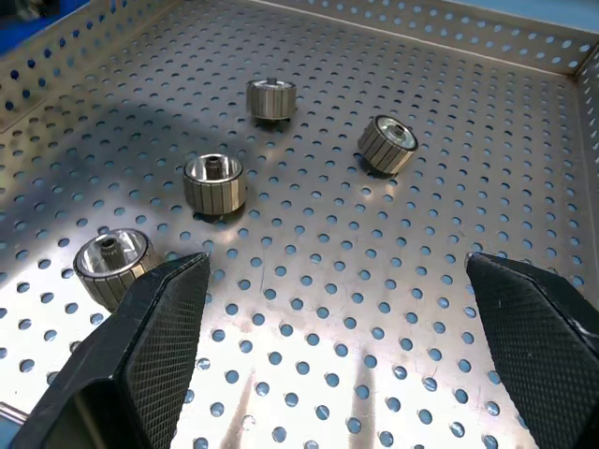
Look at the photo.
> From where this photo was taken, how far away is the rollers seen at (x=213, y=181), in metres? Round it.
0.20 metres from the camera.
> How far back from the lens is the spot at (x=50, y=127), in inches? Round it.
10 inches or so.
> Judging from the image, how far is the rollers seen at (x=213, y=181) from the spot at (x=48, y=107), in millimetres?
Somewhere around 168 millimetres.
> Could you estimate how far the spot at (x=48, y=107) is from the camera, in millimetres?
270 millimetres, roughly.
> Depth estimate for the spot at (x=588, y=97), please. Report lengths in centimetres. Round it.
30 centimetres or so.
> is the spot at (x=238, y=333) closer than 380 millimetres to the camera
yes
